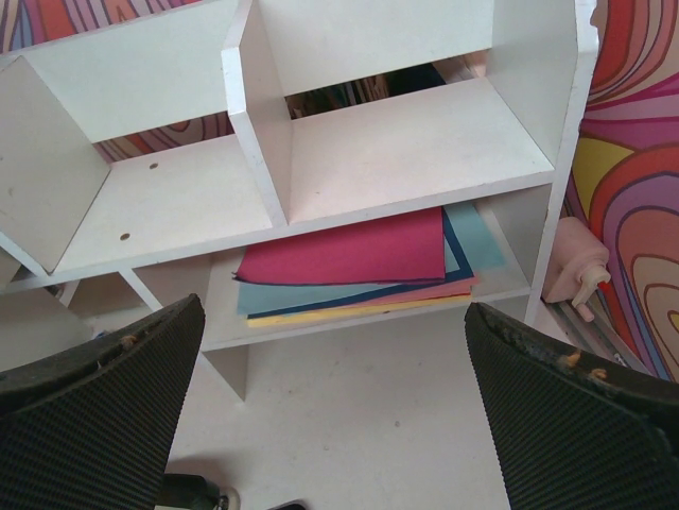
Relative to the camera, is the point at (388, 483) farther off than the point at (139, 409)? Yes or no? yes
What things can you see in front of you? White shelf unit, colored sheets, pink bottle, patterned backdrop, gripper fingers
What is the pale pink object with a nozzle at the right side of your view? It looks like a pale pink pump bottle lying on its side.
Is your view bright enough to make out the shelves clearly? Yes, the light is soft and even enough to see the shelves clearly.
what is distance of the point at (111, 232) to the camera
Use inches. 13.1
I need to know: is the central divider at (260, 117) nearer the camera than the point at (460, 474) is? Yes or no? yes
